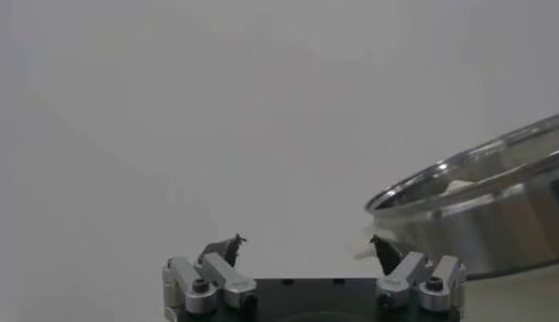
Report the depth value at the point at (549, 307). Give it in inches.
I'd say 9.9 inches.
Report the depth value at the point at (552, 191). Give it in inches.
I'd say 9.5 inches.
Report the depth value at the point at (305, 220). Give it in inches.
I'd say 27.6 inches.
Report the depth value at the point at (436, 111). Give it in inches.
I'd say 29.7 inches.
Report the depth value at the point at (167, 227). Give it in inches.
I'd say 26.4 inches.
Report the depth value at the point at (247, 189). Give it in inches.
I'd say 27.4 inches.
